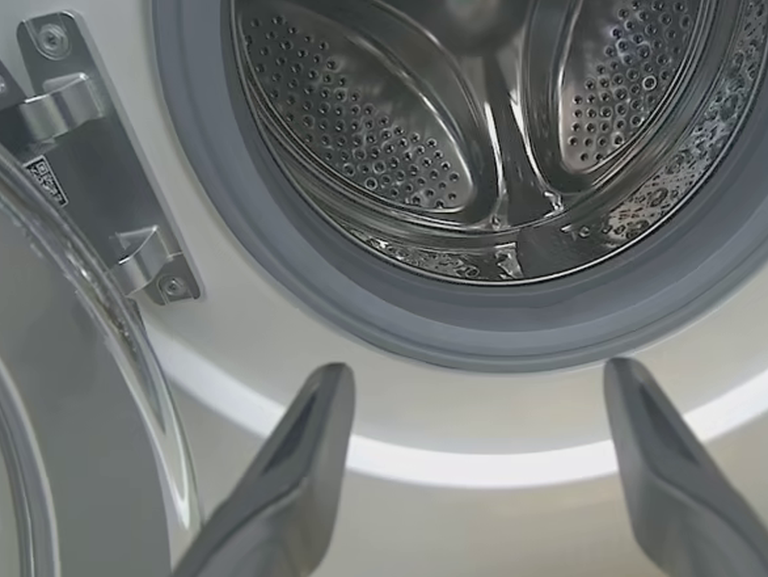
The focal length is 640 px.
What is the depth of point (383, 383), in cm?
38.6
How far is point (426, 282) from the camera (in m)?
0.389
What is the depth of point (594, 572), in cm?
46.5
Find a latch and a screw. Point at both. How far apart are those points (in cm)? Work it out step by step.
Latch: pixel (79, 155), depth ≈ 27.7 cm
Screw: pixel (50, 37), depth ≈ 26.8 cm
Gap in the image plane ≈ 5.0 cm
Depth gap = 27.7 − 26.8 = 0.9 cm
Total distance = √(gap in the image plane² + depth gap²) = √(5.0² + 0.9²) = 5.1 cm
